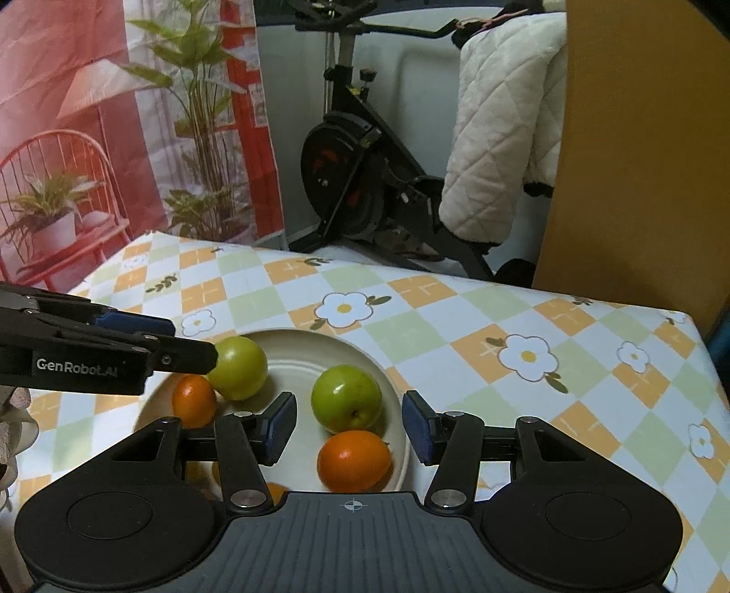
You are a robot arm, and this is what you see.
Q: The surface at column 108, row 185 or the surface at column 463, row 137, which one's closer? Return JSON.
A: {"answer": "surface at column 463, row 137"}
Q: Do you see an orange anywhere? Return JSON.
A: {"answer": true}
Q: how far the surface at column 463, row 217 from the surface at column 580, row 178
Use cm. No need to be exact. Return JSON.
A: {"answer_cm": 31}
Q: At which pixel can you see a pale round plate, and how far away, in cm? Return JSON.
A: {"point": [297, 361], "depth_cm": 27}
